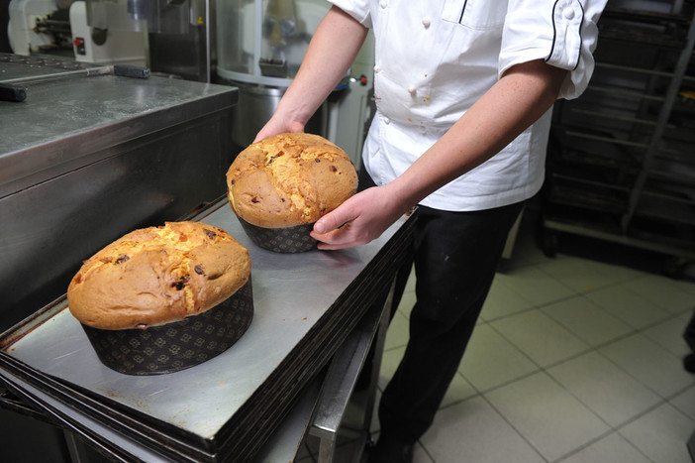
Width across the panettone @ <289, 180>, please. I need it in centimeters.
24.9 centimeters
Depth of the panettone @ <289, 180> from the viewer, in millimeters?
1117 millimeters
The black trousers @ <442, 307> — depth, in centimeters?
144.7 centimeters
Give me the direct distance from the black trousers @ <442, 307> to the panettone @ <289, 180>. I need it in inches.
21.9 inches
